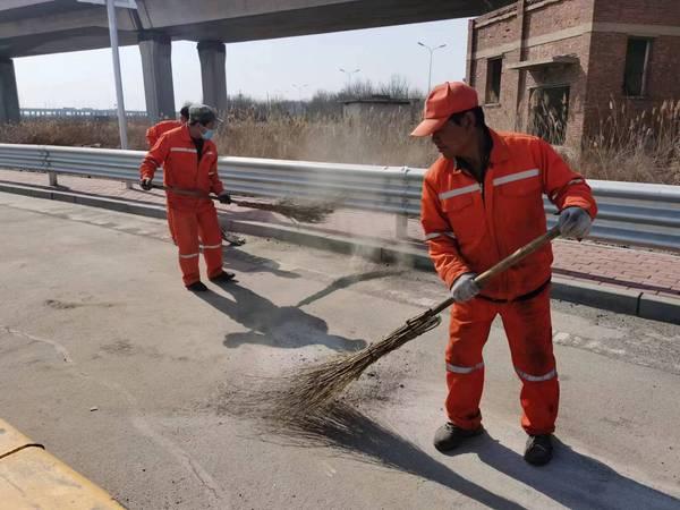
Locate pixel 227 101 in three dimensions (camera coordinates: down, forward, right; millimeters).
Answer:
(-10111, 36062, -7425)

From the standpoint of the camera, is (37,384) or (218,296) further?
(218,296)

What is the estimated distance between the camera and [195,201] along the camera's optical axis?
522 cm

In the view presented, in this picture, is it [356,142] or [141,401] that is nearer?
[141,401]

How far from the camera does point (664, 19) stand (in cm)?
1705

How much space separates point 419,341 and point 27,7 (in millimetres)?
32975

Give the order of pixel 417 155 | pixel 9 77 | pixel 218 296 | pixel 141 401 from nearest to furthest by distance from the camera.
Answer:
pixel 141 401, pixel 218 296, pixel 417 155, pixel 9 77

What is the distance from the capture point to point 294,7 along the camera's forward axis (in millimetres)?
23906

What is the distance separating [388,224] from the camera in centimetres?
695

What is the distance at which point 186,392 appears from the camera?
3.23 meters

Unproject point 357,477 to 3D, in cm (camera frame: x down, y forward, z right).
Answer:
(100, 246, 8)

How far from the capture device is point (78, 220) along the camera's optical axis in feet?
27.5

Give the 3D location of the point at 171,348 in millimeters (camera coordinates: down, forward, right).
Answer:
(660, 3865, -1188)

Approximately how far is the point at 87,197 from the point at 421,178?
21.5ft

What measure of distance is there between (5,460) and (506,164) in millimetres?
2294

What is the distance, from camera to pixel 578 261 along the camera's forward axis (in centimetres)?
532

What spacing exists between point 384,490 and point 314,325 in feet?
6.45

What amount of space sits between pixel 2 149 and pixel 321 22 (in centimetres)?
1955

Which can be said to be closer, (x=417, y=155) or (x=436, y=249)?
(x=436, y=249)

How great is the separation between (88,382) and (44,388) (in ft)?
0.79

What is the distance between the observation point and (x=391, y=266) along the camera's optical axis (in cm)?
573

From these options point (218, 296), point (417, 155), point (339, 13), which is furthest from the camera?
point (339, 13)

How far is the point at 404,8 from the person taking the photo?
79.3ft
